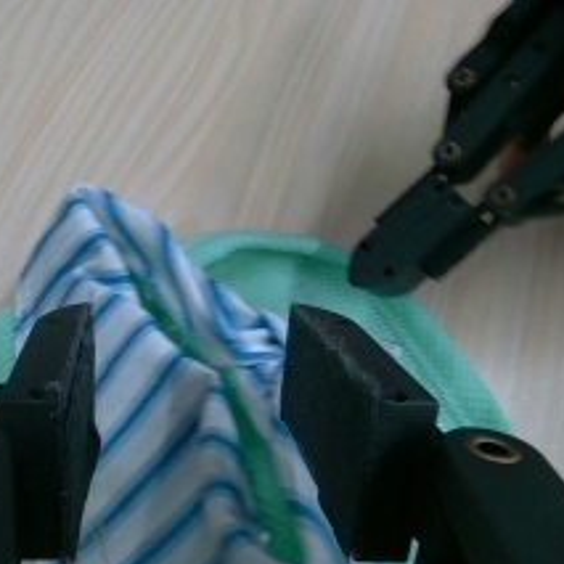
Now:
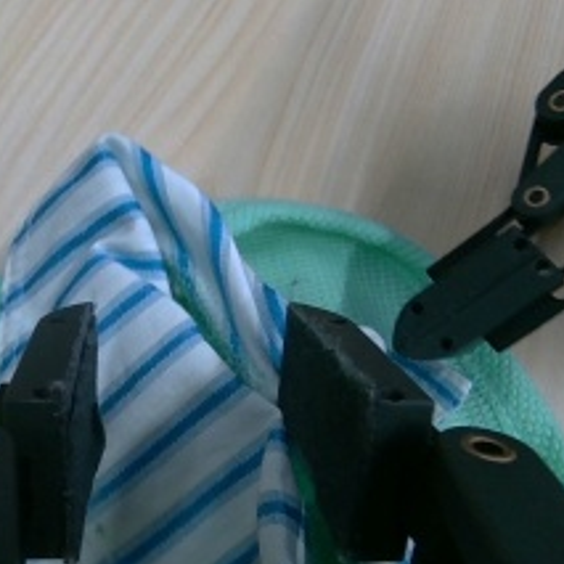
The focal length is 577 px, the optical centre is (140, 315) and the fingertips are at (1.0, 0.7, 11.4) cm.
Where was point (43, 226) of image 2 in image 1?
[40, 261]
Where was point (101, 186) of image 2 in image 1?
[76, 224]
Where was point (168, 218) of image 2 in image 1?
[131, 241]
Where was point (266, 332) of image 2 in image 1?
[215, 320]
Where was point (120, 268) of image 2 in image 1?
[95, 285]
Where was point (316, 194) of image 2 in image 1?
[285, 225]
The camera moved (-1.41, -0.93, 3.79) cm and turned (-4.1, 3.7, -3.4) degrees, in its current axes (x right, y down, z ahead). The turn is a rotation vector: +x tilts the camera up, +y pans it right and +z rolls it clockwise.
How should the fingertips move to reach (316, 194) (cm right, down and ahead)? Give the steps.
In image 1: (285, 225)
Lens distortion: small
With the camera's turn undone = (285, 225) rotated by (4.1, -3.7, 3.4) degrees = (254, 191)
Disparity in x = 254 − 316 = -62 px
Pixels from centre = 254 − 140 = 114 px
Depth = (focal length × move right − pixels from centre × move ahead) ÷ disparity = (577 × (-1.41) − 114 × 3.79) ÷ (-62) = (-813.57 − 432.06) ÷ (-62) = -1245.63 ÷ (-62) = 20.1 cm
Right of the camera = (x − centre x) × depth ÷ focal length = (316 − 140) × 20.1 ÷ 577 = 6.1 cm
Down from the camera = (y − centre y) × depth ÷ focal length = (194 − 315) × 20.1 ÷ 577 = -4.2 cm
Offset = (right, down, depth) − fingertips = (6.1, -4.2, 20.1) − (1.0, 0.7, 11.4) = (5.1, -4.9, 8.7) cm
Between the fingers? no
